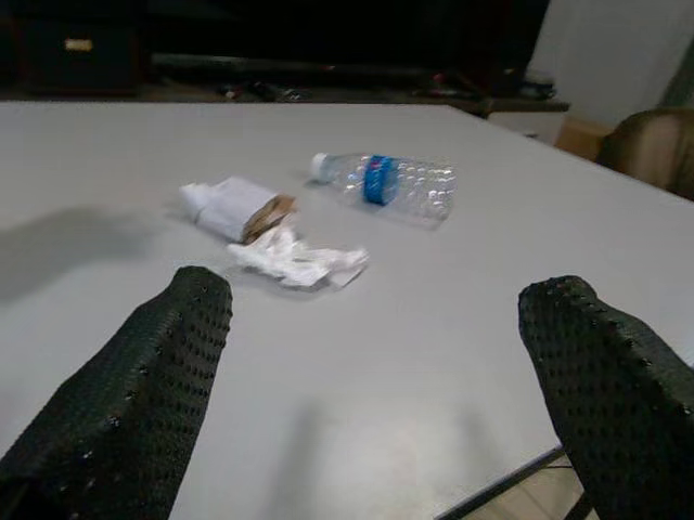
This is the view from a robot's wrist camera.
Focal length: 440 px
1. Range to the surface at column 619, row 329, in metres? Roughly is fine.
0.07 m
2. Give me the range from the camera to the surface at column 193, row 401. Use metres. Roughly is fine.
0.08 m
3. What is the distance between the camera and the surface at column 111, row 280, in metres? Roughly is fine.
0.29 m
4. is the camera less than 0.11 m away from the surface at column 624, row 466
Write 1 for yes and 0 for no.
1
5. The surface at column 215, row 335 — depth, in metres? Roughly is fine.
0.09 m
6. Estimate how far from the lens the surface at column 348, row 413 is. Use metres. Roughly is fine.
0.23 m
